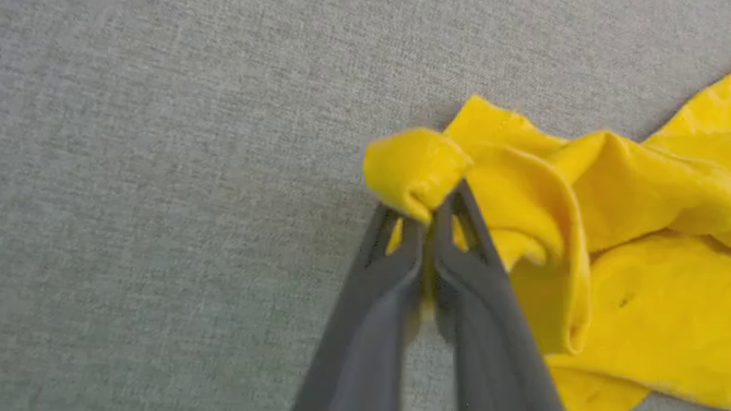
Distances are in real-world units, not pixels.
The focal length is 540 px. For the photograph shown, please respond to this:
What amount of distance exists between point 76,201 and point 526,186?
0.108 meters

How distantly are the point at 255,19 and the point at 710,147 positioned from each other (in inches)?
6.42

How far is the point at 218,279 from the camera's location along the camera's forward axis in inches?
5.75

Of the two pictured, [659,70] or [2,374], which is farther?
[659,70]

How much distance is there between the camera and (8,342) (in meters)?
0.129

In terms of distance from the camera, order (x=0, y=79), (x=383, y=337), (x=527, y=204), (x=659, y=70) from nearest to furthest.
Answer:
(x=383, y=337) < (x=527, y=204) < (x=0, y=79) < (x=659, y=70)

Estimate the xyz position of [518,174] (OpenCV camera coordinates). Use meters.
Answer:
(0.032, -0.007, 0.109)

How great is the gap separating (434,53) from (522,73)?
3.6 centimetres

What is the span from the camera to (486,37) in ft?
0.611

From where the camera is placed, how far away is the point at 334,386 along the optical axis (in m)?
0.066

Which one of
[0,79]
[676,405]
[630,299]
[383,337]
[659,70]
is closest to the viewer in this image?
[383,337]

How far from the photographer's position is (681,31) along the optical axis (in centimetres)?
23.0

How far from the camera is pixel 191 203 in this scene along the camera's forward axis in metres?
0.145

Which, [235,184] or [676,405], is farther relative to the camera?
[676,405]

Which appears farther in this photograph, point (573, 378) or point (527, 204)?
point (573, 378)

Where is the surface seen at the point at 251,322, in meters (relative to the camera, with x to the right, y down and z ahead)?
(-0.030, 0.030, 0.148)

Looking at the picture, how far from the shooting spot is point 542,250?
0.365 ft

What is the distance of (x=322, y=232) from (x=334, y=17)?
6.8 centimetres

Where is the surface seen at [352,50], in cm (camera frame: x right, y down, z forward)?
(-0.4, -5.0, 16.6)

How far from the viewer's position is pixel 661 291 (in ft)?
0.539

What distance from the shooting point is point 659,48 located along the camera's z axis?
0.221 m

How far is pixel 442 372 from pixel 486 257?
91 millimetres

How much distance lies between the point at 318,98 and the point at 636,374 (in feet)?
0.421
